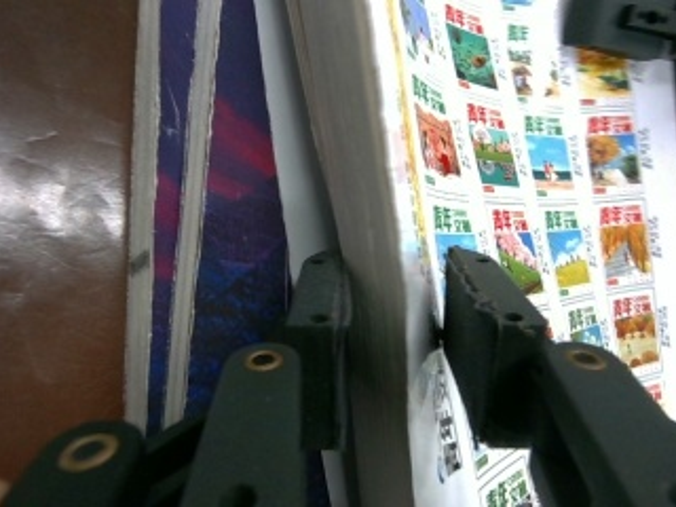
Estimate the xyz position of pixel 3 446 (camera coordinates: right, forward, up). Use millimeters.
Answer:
(-59, 83, -34)

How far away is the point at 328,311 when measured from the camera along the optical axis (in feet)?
0.260

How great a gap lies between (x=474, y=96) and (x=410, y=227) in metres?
0.106

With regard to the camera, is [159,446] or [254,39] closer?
[159,446]

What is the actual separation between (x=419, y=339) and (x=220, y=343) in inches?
1.61

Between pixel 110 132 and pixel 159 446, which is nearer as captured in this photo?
pixel 159 446

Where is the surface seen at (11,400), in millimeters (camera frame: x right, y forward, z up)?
(-59, 85, -27)

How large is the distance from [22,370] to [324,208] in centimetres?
6.7

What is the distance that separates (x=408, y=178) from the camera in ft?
0.305

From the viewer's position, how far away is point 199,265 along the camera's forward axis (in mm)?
96

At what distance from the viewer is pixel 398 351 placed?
0.091 metres

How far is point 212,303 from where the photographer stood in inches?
3.79

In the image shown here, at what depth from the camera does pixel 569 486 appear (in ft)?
0.203

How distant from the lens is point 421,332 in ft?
0.303

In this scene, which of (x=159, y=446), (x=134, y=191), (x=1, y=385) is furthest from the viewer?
(x=134, y=191)

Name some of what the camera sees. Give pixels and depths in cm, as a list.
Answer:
- glossy brown cover (17, 212): 9.2 cm

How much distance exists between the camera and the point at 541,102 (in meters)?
0.188

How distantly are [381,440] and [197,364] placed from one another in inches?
1.61
